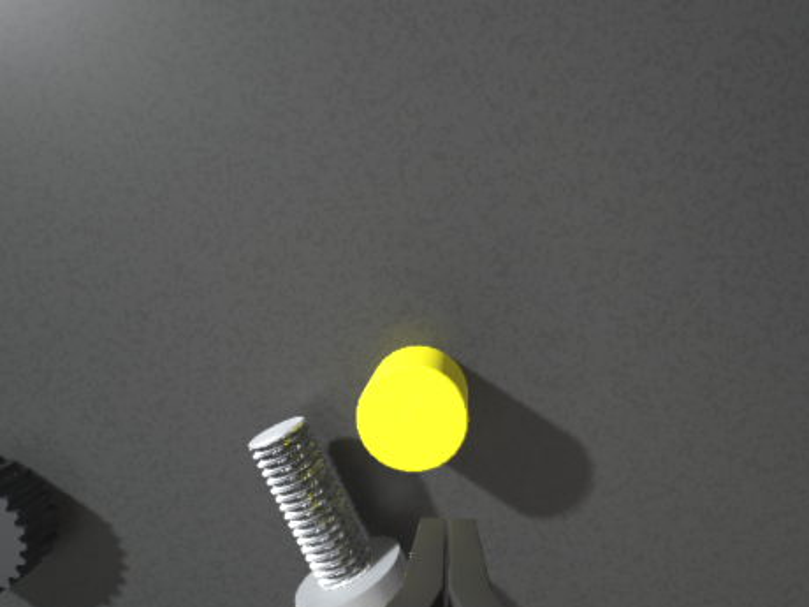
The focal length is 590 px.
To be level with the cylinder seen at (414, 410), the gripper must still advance 5.5 centimeters.
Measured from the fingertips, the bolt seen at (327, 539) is 7.7 centimeters away.
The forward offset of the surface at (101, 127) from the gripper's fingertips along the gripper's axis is 8.6 centimeters.
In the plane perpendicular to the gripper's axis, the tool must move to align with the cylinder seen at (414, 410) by 1.1 centimeters left and 1.2 centimeters up.
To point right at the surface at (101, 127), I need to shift 11.4 centimeters left and 9.8 centimeters up.
